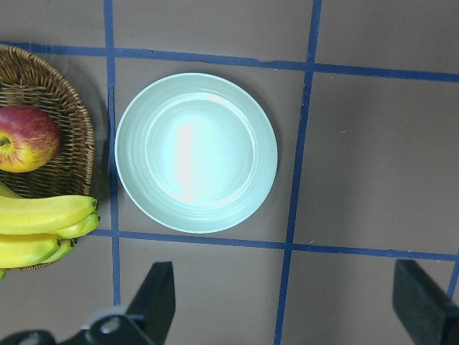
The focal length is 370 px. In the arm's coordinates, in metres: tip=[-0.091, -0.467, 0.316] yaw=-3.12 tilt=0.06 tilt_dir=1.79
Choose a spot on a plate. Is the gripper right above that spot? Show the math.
Plate: pixel (196, 144)
Spot straight below the gripper: (269, 147)
Error right in the image ≈ -0.091 m
Error up in the image ≈ 0.003 m
Image right, in the arm's axes = (cos(yaw), sin(yaw)) = (cos(-3.12), sin(-3.12)) = (-1.000, -0.022)
Image up, in the arm's axes = (-sin(yaw), cos(yaw)) = (0.022, -1.000)
Move = error right × image right + error up × image up = -0.091 × (-1.000, -0.022) + 0.003 × (0.022, -1.000) = (0.091, -0.001) m
New position = tip + move = (-0.091, -0.467) + (0.091, -0.001) = (0.000, -0.468) m
Length of the move = √(0.091² + (-0.001)²) = 0.091 m
Lined up (within 0.02 m)? 0.091 ≥ 0.02, so no
